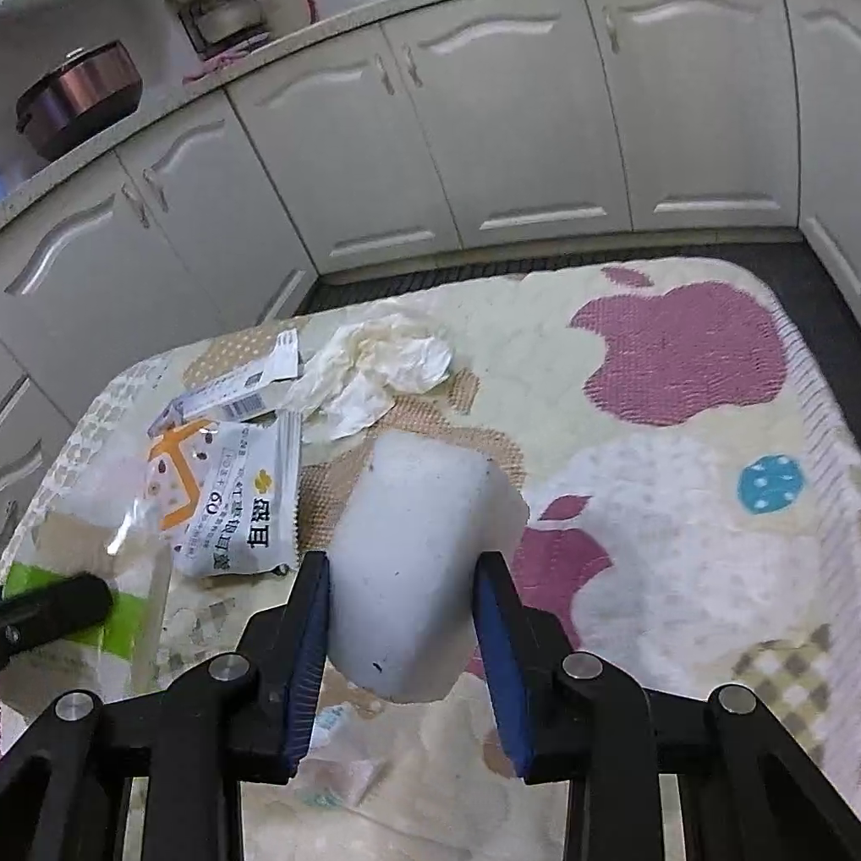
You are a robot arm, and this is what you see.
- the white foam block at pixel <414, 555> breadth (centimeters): 3.3
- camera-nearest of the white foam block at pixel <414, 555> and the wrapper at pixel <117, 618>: white foam block
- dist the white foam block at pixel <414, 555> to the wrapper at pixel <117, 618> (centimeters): 11.9
